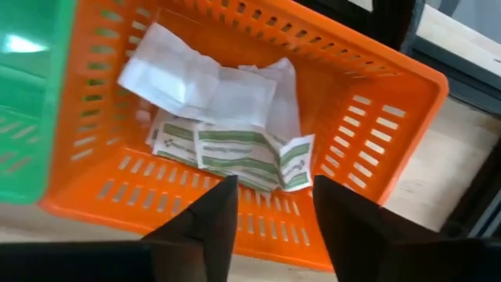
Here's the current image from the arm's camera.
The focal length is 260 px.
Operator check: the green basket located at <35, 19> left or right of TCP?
Left.
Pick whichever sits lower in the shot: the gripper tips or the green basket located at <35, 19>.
The gripper tips.
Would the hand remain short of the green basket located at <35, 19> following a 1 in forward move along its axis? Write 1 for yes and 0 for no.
1
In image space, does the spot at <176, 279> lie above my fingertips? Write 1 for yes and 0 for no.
0.
